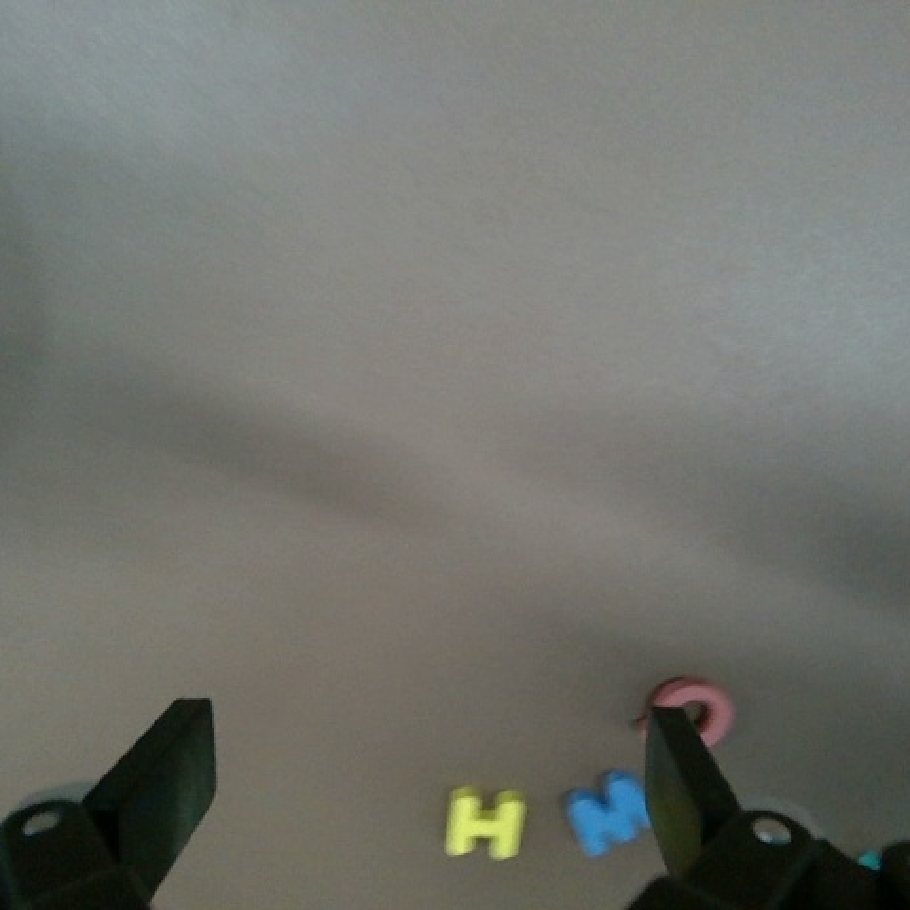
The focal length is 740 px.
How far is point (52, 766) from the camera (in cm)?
32.7
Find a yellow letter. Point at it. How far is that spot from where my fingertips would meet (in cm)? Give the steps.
Where the fingertips would meet: pixel (432, 741), depth ≈ 16.4 cm
Yellow letter: pixel (499, 825), depth ≈ 33.1 cm
Ahead = object depth − fingertip depth = 33.1 − 16.4 = 16.7 cm
Right of the fingertips ≈ 2.0 cm
Down from the fingertips ≈ 10.2 cm
Distance = √(ahead² + right² + down²) = √(16.7² + 2.0² + 10.2²) = 19.7 cm
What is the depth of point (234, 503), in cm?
29.5
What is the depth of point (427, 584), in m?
0.307
